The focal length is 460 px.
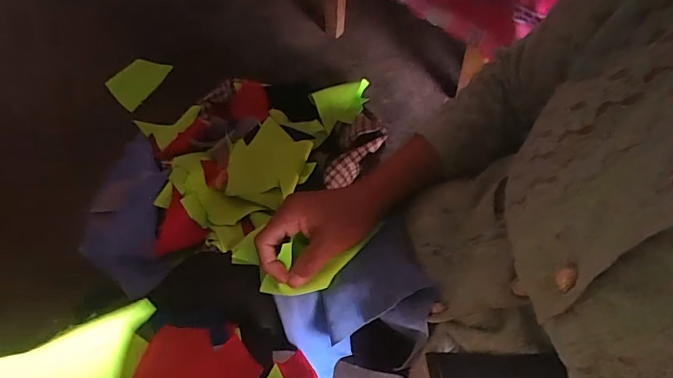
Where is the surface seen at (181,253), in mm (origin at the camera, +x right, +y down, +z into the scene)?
(-276, 116, 811)

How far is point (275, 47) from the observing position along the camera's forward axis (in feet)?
3.869

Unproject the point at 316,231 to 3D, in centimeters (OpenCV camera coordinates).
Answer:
(-1.7, 3.8, 40.0)

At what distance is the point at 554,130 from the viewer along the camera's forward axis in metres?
0.295

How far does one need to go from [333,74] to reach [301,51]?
10.4cm

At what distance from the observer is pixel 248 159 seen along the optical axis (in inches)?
33.33

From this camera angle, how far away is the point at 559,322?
0.268 meters

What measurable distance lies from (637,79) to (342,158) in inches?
24.79

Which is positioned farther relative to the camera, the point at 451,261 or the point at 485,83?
the point at 485,83

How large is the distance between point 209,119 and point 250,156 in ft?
0.588

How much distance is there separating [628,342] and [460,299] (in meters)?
0.129

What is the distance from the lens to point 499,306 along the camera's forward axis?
0.326 m

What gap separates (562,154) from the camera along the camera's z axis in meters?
0.281

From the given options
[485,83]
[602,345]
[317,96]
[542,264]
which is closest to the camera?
[602,345]

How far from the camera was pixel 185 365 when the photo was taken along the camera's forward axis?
34.3 cm

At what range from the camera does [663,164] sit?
0.209 meters

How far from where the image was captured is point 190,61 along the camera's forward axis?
1227 millimetres

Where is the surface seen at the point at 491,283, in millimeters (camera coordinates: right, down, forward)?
(115, 70, 337)

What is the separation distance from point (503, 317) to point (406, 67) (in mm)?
865

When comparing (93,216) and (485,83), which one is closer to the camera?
(485,83)

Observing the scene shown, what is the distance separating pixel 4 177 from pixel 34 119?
0.180m

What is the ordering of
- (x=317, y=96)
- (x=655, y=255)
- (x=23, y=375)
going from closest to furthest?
(x=23, y=375)
(x=655, y=255)
(x=317, y=96)

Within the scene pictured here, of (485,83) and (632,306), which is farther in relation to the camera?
(485,83)
